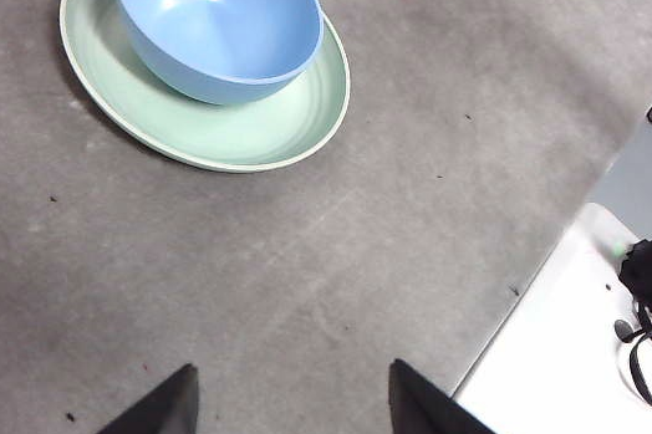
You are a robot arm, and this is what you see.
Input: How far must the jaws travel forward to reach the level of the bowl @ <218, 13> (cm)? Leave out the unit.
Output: 35.7
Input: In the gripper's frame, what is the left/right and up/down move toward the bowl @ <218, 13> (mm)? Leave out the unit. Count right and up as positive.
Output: -59, 84
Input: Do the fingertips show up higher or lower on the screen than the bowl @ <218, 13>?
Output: lower
